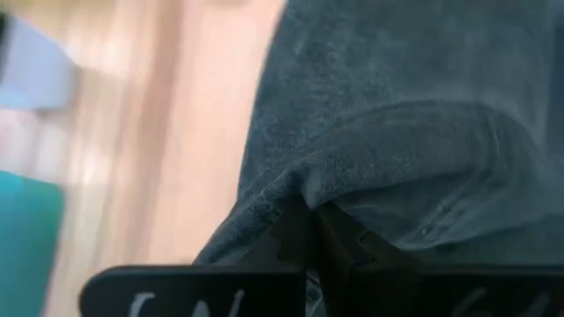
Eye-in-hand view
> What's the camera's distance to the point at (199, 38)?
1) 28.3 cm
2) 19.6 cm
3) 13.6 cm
1) 28.3 cm
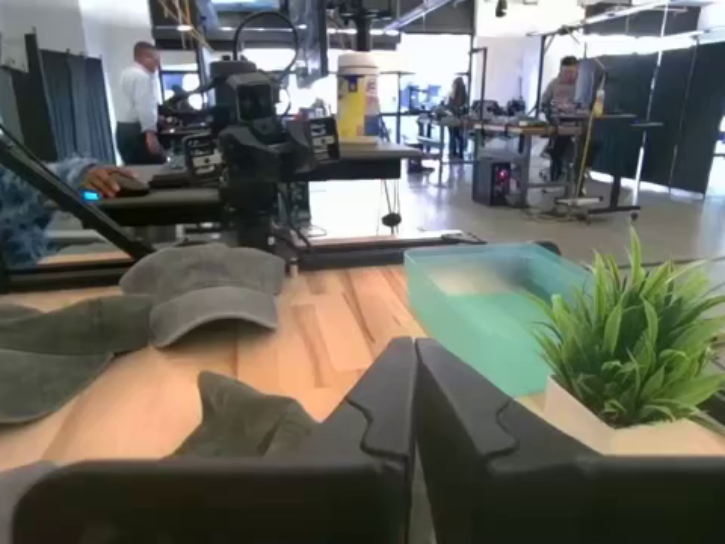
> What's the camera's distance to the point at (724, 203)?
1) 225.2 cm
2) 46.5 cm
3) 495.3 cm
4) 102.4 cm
3) 495.3 cm
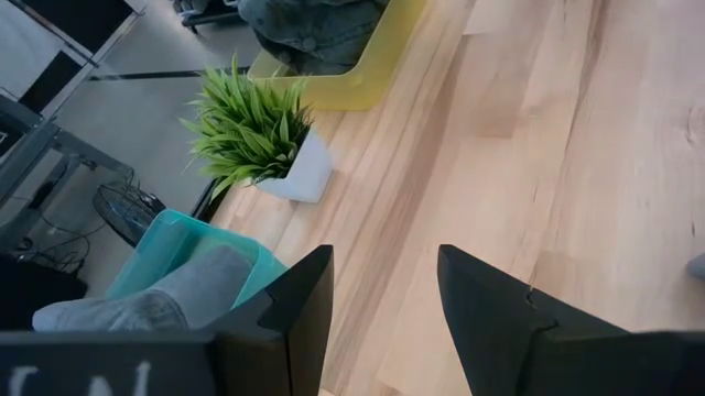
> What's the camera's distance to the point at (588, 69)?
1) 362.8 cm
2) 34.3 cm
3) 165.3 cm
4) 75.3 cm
2) 34.3 cm
